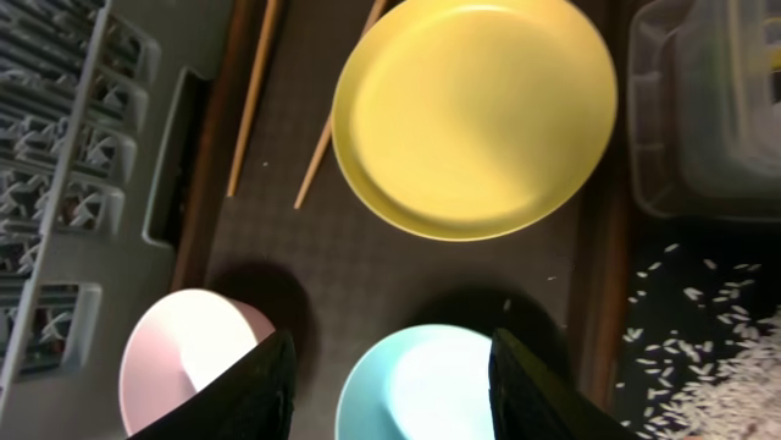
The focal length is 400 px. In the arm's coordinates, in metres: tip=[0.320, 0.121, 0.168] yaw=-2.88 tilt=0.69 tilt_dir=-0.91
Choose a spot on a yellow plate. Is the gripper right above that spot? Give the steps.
Yellow plate: at (476, 98)
Where the gripper would land: (469, 322)
Error right in the image ≈ 0.011 m
Error up in the image ≈ 0.151 m
Image right, in the arm's axes = (cos(yaw), sin(yaw)) = (cos(-2.88), sin(-2.88)) = (-0.966, -0.259)
Image up, in the arm's axes = (-sin(yaw), cos(yaw)) = (0.259, -0.966)
Move = error right × image right + error up × image up = 0.011 × (-0.966, -0.259) + 0.151 × (0.259, -0.966) = (0.028, -0.149) m
New position = tip + move = (0.320, 0.121) + (0.028, -0.149) = (0.348, -0.028) m
Distance to move = √(0.028² + (-0.149)²) = 0.152 m
Lined up (within 0.02 m)? 0.152 ≥ 0.02, so no
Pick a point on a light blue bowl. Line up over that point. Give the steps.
Light blue bowl: at (413, 397)
Where the gripper would land: (469, 322)
Error right in the image ≈ -0.038 m
Error up in the image ≈ -0.048 m
Image right, in the arm's axes = (cos(yaw), sin(yaw)) = (cos(-2.88), sin(-2.88)) = (-0.966, -0.259)
Image up, in the arm's axes = (-sin(yaw), cos(yaw)) = (0.259, -0.966)
Move = error right × image right + error up × image up = -0.038 × (-0.966, -0.259) + (-0.048) × (0.259, -0.966) = (0.024, 0.056) m
New position = tip + move = (0.320, 0.121) + (0.024, 0.056) = (0.344, 0.177) m
Distance to move = √(0.024² + 0.056²) = 0.061 m
Lined up before moving (within 0.02 m)? 0.061 ≥ 0.02, so no
